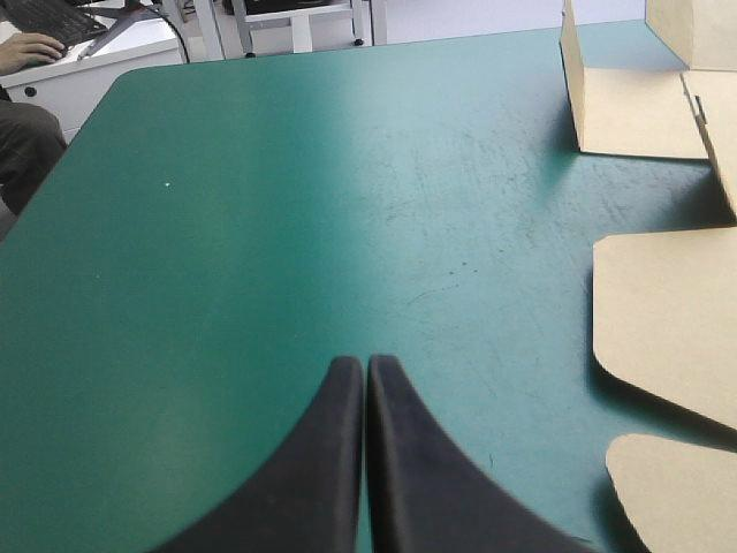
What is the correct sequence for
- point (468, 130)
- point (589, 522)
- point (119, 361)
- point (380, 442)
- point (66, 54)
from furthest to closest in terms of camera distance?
point (66, 54) → point (468, 130) → point (119, 361) → point (589, 522) → point (380, 442)

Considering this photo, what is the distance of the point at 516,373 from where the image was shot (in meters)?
0.331

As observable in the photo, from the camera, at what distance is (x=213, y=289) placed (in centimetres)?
41.1

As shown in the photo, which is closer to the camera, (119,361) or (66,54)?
(119,361)

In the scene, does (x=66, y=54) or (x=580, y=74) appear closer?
(x=580, y=74)

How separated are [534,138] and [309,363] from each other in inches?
12.47

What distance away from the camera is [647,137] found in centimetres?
51.7

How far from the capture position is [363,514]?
0.892ft

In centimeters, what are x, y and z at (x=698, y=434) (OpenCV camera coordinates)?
(17.1, 9.6, 29.4)

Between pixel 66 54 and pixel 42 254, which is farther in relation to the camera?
pixel 66 54

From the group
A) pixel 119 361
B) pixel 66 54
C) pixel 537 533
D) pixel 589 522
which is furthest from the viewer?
pixel 66 54

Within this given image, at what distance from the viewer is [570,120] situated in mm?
552

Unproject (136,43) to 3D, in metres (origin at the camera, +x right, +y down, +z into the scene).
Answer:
(-0.528, -0.477, 1.334)

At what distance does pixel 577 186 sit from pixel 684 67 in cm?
26.7

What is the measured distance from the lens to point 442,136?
1.808 feet

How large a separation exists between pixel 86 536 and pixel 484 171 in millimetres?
385

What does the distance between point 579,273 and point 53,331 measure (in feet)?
1.186

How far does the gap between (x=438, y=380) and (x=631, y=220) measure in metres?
0.208

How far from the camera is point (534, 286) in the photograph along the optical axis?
15.16 inches

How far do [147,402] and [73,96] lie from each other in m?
1.198

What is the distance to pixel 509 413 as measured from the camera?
313 millimetres

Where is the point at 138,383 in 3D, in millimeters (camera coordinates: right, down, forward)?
(-138, 83, 352)

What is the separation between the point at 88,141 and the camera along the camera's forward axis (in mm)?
605
